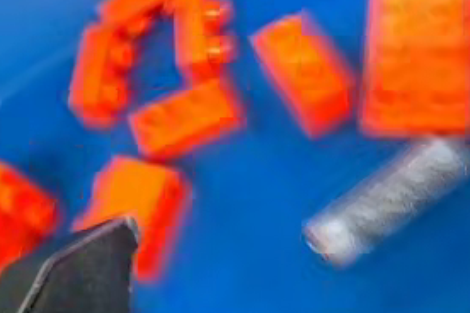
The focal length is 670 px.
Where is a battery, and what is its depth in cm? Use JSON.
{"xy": [431, 167], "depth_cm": 19.7}
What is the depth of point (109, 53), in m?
0.233
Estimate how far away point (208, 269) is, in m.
0.198
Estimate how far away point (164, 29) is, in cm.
24.2
